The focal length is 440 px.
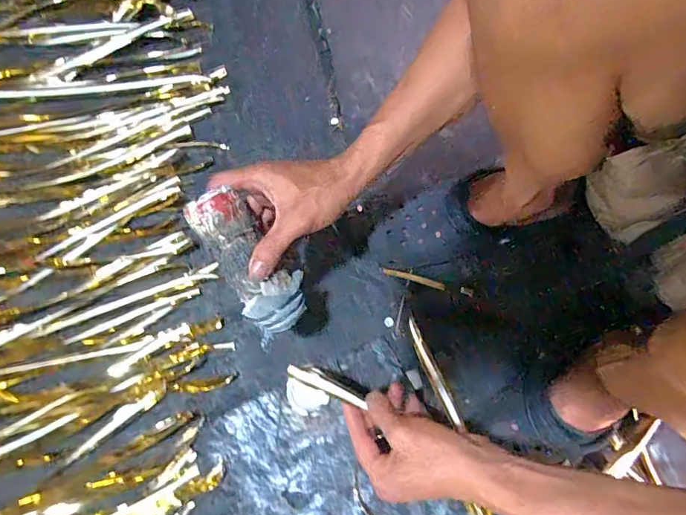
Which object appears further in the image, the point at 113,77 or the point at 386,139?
the point at 113,77

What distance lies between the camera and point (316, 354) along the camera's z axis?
1.816 feet

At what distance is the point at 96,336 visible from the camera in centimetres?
53.2

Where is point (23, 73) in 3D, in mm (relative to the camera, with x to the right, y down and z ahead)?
(-442, -255, 602)

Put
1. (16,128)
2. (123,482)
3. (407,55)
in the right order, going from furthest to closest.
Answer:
(407,55) > (16,128) > (123,482)

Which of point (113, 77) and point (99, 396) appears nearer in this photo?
point (99, 396)

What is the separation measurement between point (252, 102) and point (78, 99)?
237mm

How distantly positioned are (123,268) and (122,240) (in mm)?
40

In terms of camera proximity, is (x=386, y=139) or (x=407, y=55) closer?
(x=386, y=139)

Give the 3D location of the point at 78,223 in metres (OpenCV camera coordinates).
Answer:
(-0.343, -0.045, 0.569)

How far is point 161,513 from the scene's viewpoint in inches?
18.90

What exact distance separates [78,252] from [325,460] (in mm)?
401

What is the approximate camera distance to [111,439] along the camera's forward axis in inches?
19.79

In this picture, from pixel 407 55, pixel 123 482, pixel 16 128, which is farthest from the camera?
pixel 407 55

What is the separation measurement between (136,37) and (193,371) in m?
0.470

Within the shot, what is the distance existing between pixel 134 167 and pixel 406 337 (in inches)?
16.47

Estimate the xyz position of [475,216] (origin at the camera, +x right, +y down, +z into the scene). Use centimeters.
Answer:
(16.0, -5.0, 53.7)

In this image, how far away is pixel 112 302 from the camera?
0.540m

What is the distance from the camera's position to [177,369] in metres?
0.523

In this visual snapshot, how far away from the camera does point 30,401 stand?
0.509 m

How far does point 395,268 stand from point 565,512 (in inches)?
12.70

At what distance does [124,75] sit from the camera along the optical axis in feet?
2.010

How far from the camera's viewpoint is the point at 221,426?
51.2 cm
